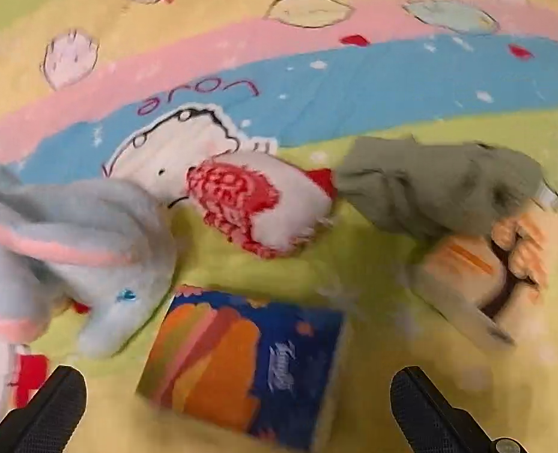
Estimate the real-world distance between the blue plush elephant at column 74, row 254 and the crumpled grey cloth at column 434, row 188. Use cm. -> 12.2
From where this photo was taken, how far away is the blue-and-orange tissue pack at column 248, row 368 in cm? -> 12.2
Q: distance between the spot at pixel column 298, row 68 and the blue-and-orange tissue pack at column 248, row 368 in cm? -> 24.2
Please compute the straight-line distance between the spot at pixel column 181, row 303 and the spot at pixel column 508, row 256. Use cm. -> 13.8
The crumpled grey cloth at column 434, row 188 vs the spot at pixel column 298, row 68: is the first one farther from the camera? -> nope
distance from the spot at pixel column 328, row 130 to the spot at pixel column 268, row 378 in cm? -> 16.5
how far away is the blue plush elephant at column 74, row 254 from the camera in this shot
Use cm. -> 10.4
